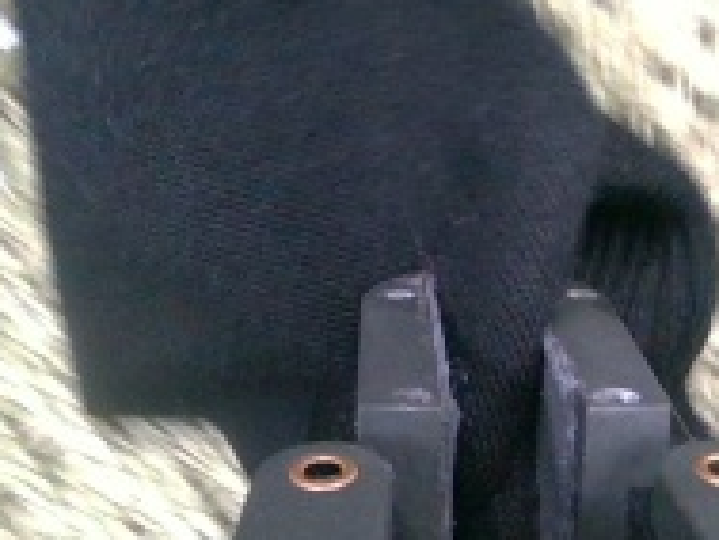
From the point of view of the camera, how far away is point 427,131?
0.337 feet

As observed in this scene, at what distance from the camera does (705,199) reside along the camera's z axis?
0.114m

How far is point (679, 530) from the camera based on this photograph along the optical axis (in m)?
0.063

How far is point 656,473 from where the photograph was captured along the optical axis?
0.074 metres

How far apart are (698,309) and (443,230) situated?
0.038 meters

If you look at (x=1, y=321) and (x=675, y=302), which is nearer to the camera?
(x=675, y=302)

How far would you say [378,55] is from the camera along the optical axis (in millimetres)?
106

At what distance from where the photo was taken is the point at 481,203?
98 mm

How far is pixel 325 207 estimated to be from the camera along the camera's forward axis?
0.103 meters

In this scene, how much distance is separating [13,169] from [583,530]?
12.2cm

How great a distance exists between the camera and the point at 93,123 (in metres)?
0.114

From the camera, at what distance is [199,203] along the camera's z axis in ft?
0.351

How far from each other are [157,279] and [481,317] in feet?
0.146

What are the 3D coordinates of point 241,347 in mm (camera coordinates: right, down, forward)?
(-15, 10, 111)

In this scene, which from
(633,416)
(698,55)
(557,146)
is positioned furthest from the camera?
(698,55)

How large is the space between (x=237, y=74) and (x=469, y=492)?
0.192 feet

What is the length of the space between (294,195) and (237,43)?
2.1 cm

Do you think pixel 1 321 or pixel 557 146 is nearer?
pixel 557 146

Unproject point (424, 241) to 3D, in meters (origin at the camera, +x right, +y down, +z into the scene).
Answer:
(0.008, -0.003, 0.100)

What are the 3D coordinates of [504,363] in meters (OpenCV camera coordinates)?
(0.016, 0.011, 0.093)

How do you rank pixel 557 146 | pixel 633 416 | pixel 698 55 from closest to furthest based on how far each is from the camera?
pixel 633 416, pixel 557 146, pixel 698 55

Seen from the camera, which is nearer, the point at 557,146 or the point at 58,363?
the point at 557,146
